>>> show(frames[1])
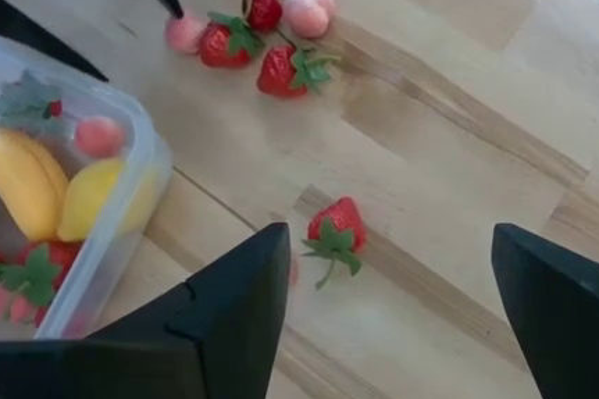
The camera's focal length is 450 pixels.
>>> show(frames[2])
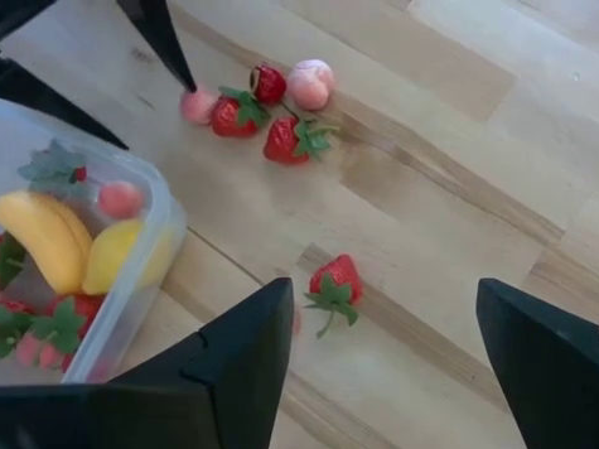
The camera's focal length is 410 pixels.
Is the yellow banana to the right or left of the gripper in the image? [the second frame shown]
left
